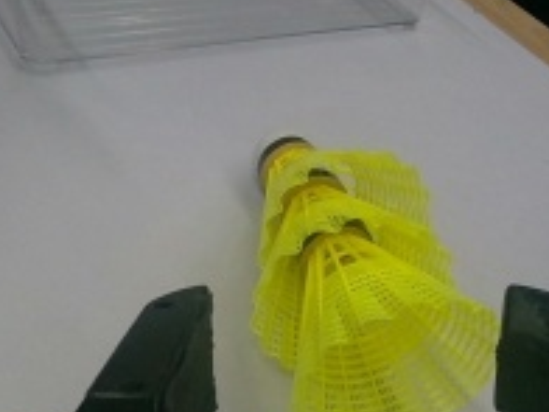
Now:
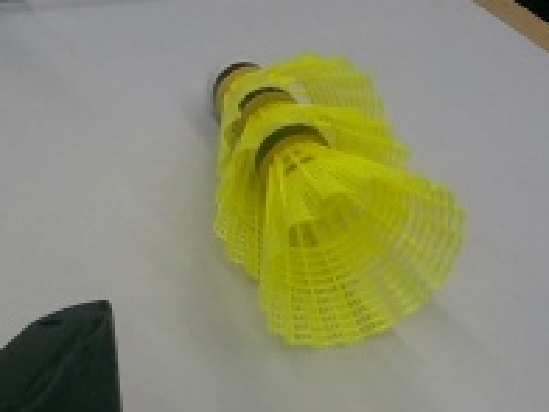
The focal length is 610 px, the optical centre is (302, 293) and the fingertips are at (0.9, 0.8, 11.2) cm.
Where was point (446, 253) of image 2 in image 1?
[485, 361]
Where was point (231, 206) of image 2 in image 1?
[268, 296]
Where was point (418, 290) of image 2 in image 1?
[454, 392]
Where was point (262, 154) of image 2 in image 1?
[304, 246]
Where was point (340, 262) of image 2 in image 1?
[377, 355]
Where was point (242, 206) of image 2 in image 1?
[280, 292]
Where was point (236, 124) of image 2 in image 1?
[280, 214]
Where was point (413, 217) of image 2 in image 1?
[453, 321]
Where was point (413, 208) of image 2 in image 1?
[453, 312]
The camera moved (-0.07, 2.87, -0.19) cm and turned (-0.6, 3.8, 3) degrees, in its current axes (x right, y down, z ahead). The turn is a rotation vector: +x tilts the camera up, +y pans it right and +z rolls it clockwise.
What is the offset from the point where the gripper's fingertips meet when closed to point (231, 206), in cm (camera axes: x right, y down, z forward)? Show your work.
In image 1: (268, 296)
Lens distortion: small
Without the rotation = (268, 296) rotated by (0.6, -3.8, -3) degrees = (227, 292)
Parallax in y = 292 - 206 = 86 px
Pixels from centre = 292 - 293 = -1 px
Depth = (focal length × move down - pixels from centre × move ahead) / parallax = (610 × 2.87 - (-1) × (-0.19)) / 86 = (1750.7 - 0.19) / 86 = 1750.51 / 86 = 20.4 cm
Right of the camera = (x - centre x) × depth / focal length = (231 - 302) × 20.4 / 610 = -2.4 cm
Down from the camera = (y - centre y) × depth / focal length = (206 - 293) × 20.4 / 610 = -2.9 cm
Offset = (right, down, depth) - fingertips = (-2.4, -2.9, 20.4) - (0.9, 0.8, 11.2) = (-3.3, -3.7, 9.2) cm
Would closing now pinch that exact spot? no
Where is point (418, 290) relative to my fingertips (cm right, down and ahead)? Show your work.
In image 1: (454, 392)
Lens distortion: small
Without the rotation = (454, 392) rotated by (0.6, -3.8, -3) degrees = (416, 377)
Parallax in y = 377 - 290 = 87 px
Pixels from centre = 377 - 293 = 84 px
Depth = (focal length × move down - pixels from centre × move ahead) / parallax = (610 × 2.87 - 84 × (-0.19)) / 87 = (1750.7 - (-15.96)) / 87 = 1766.66 / 87 = 20.3 cm
Right of the camera = (x - centre x) × depth / focal length = (418 - 302) × 20.3 / 610 = 3.9 cm
Down from the camera = (y - centre y) × depth / focal length = (290 - 293) × 20.3 / 610 = -0.1 cm
Offset = (right, down, depth) - fingertips = (3.9, -0.1, 20.3) - (0.9, 0.8, 11.2) = (3.0, -0.9, 9.1) cm
Would closing now pinch that exact spot? no
